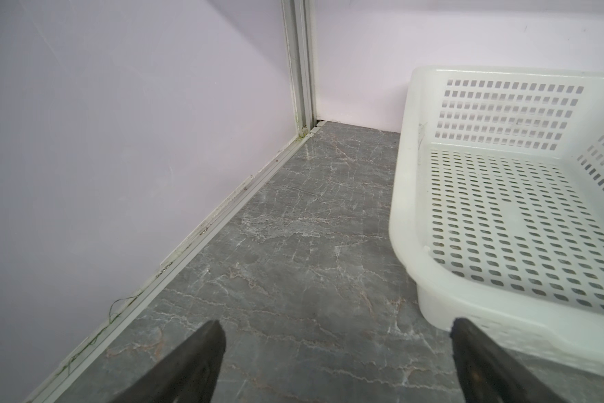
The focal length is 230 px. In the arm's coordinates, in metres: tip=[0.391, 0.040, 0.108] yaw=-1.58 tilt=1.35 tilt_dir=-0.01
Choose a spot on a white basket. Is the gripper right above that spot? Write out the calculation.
White basket: at (524, 213)
Spot straight below the gripper: (333, 402)
Error right in the image ≈ 0.218 m
Error up in the image ≈ 0.150 m
Image right, in the arm's axes = (cos(yaw), sin(yaw)) = (cos(-1.58), sin(-1.58)) = (-0.009, -1.000)
Image up, in the arm's axes = (-sin(yaw), cos(yaw)) = (1.000, -0.009)
Move = error right × image right + error up × image up = 0.218 × (-0.009, -1.000) + 0.150 × (1.000, -0.009) = (0.148, -0.219) m
New position = tip + move = (0.391, 0.040) + (0.148, -0.219) = (0.539, -0.179) m
Length of the move = √(0.148² + (-0.219)²) = 0.264 m
Lined up (within 0.02 m)? 0.264 ≥ 0.02, so no
